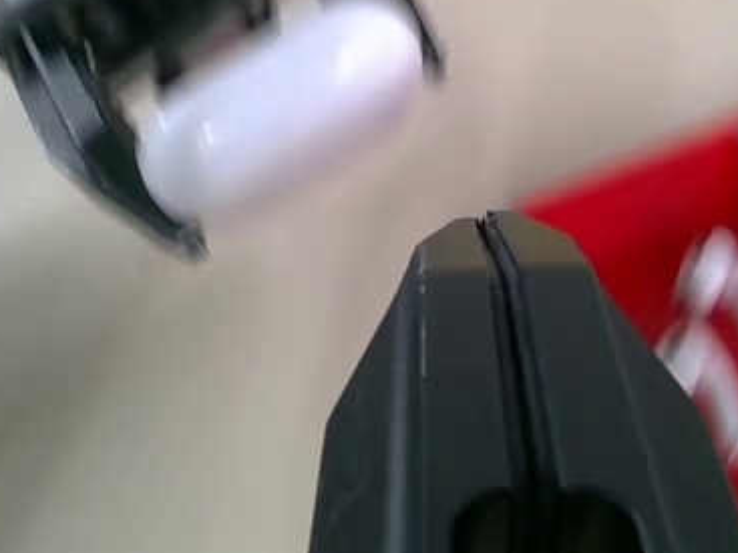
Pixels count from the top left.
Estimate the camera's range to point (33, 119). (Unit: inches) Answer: 7.5 inches
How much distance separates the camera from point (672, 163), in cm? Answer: 21.1 centimetres
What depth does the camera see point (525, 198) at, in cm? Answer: 27.8 centimetres
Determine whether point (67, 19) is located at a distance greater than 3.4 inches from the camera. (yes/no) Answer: yes
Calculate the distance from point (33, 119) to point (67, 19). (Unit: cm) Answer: 2.5 centimetres
